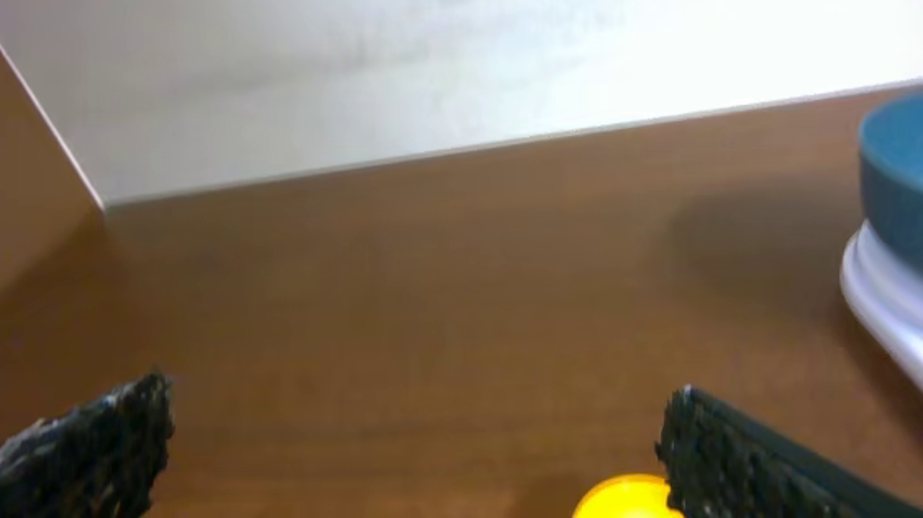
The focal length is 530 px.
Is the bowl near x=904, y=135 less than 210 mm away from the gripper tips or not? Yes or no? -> no
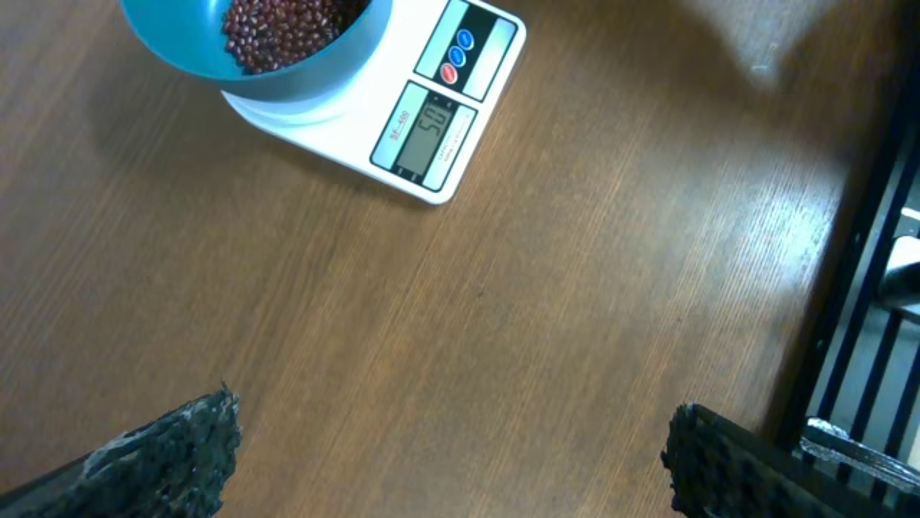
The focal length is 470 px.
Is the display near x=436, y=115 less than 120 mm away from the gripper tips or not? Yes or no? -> no
